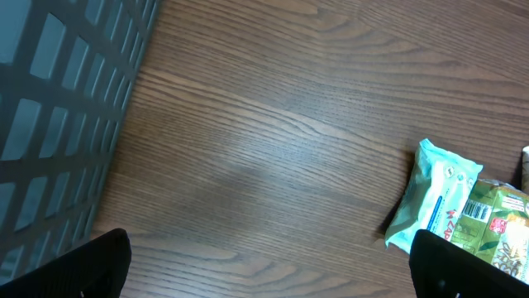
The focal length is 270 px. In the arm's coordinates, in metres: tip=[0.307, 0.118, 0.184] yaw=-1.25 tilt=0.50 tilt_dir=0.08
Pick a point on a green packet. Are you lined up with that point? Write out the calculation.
Green packet: pixel (491, 233)
Spot straight below the gripper: (240, 185)
Error right in the image: about 0.273 m
Error up in the image: about -0.050 m
Image right, in the arm's axes = (cos(yaw), sin(yaw)) = (cos(-1.25), sin(-1.25)) = (0.315, -0.949)
Image up, in the arm's axes = (-sin(yaw), cos(yaw)) = (0.949, 0.315)
Move = error right * image right + error up * image up = 0.273 * (0.315, -0.949) + (-0.050) * (0.949, 0.315) = (0.039, -0.275) m
Target = tip + move = (0.307, 0.118) + (0.039, -0.275) = (0.346, -0.157) m
Distance to move = sqrt(0.039^2 + (-0.275)^2) = 0.278 m
Lined up (within 0.02 m)? 0.278 >= 0.02, so no
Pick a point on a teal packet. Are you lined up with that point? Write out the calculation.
Teal packet: pixel (445, 173)
Spot straight below the gripper: (240, 185)
Error right in the image: about 0.214 m
Error up in the image: about 0.015 m
Image right, in the arm's axes = (cos(yaw), sin(yaw)) = (cos(-1.25), sin(-1.25)) = (0.315, -0.949)
Image up, in the arm's axes = (-sin(yaw), cos(yaw)) = (0.949, 0.315)
Move = error right * image right + error up * image up = 0.214 * (0.315, -0.949) + 0.015 * (0.949, 0.315) = (0.082, -0.198) m
Target = tip + move = (0.307, 0.118) + (0.082, -0.198) = (0.389, -0.080) m
Distance to move = sqrt(0.082^2 + (-0.198)^2) = 0.214 m
Lined up (within 0.02 m)? 0.214 >= 0.02, so no
